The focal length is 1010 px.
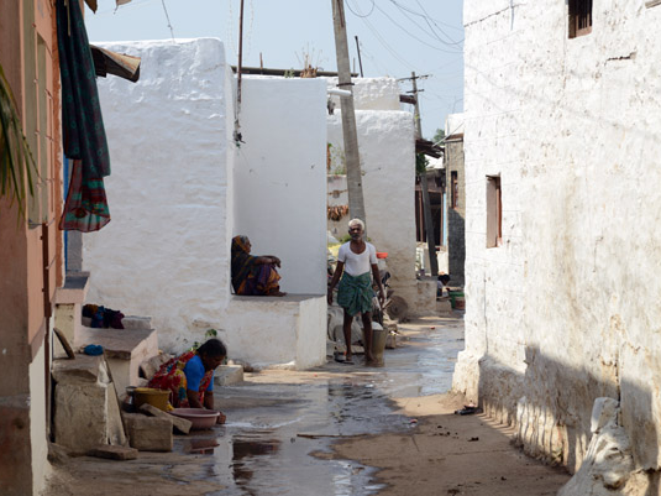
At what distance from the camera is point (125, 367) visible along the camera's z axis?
27.8ft

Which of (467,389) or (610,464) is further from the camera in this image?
(467,389)

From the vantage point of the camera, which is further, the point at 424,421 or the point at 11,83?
the point at 424,421

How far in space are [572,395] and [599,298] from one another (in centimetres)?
86

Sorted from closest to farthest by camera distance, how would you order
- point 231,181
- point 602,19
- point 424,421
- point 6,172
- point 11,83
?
point 6,172, point 11,83, point 602,19, point 424,421, point 231,181

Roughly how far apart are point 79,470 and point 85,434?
21.4 inches

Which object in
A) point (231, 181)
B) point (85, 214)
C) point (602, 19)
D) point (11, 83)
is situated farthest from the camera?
point (231, 181)

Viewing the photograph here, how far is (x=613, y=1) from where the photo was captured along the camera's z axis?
6.04 meters

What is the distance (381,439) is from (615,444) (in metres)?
2.99

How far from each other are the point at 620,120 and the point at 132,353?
4.59 meters

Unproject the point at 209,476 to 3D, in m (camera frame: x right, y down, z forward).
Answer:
(-0.81, 1.52, 6.73)

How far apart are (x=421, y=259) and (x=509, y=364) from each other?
24738 millimetres

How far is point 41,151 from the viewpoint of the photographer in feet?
19.3

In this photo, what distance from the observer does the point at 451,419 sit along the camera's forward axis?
9283 mm

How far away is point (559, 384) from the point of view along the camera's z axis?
7074mm

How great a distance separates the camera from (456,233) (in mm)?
35134

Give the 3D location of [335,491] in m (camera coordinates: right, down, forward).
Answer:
(0.03, 1.57, 6.51)

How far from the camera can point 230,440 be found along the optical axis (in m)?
8.12

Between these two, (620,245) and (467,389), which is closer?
(620,245)

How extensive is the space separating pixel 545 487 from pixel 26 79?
402 cm

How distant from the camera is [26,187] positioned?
5.16m

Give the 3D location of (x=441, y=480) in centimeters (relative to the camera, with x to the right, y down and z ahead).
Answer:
(76, 158, 687)

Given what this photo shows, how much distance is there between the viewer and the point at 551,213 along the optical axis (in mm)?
7129
